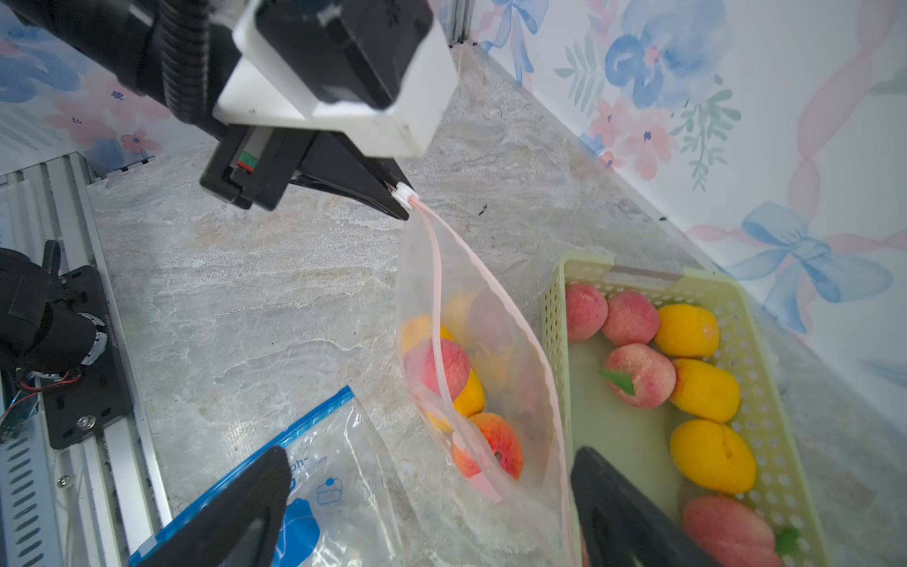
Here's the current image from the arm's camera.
How far is the peach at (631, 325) from the fingertips along the camera's axes (x forward, y right, z up)? Express x, y, z in millimetres as the signed offset from the fingertips to it.
(274, 230, 5)
